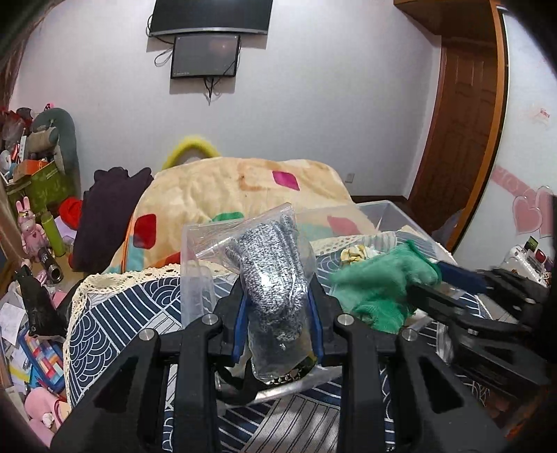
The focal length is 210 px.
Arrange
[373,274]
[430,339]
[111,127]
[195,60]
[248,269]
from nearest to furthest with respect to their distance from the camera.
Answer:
[248,269] < [373,274] < [430,339] < [195,60] < [111,127]

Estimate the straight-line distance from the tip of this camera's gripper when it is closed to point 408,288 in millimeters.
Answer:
97

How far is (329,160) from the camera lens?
165.0 centimetres

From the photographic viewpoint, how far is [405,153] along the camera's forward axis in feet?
6.061

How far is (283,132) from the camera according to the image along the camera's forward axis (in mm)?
1411

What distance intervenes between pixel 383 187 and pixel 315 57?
4.748ft

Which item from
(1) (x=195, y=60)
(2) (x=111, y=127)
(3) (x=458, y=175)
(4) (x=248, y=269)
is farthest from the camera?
(3) (x=458, y=175)

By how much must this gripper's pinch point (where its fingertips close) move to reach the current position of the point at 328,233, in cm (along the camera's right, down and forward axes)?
(6.4, -2.4, 13.7)

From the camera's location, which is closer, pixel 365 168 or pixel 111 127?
pixel 111 127

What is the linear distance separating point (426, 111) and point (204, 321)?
2.505 m

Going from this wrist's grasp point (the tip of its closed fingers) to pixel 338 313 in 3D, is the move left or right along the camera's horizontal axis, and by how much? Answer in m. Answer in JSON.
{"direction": "right", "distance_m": 0.025}

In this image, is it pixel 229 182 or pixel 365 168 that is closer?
pixel 229 182

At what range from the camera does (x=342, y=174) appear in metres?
1.767

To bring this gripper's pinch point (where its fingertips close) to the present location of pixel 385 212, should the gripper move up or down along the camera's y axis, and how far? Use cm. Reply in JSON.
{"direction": "up", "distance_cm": 5.2}

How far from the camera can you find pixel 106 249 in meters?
0.426

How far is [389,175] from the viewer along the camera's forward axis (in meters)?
1.942

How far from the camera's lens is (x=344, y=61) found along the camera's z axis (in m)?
1.178

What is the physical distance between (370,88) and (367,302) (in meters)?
1.804

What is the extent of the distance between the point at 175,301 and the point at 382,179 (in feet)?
7.095

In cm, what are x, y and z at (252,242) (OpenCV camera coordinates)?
(-1.4, 0.9, 11.4)

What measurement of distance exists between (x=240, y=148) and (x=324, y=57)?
0.914 metres

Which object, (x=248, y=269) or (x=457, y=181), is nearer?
(x=248, y=269)

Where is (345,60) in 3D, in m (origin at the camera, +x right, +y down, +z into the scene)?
(0.488, -1.210, 1.173)

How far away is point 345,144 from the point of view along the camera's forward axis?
5.267ft

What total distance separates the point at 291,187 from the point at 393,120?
1604 millimetres

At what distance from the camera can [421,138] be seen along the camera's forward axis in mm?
1775

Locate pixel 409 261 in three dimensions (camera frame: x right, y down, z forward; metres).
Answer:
(0.102, 0.028, 0.143)
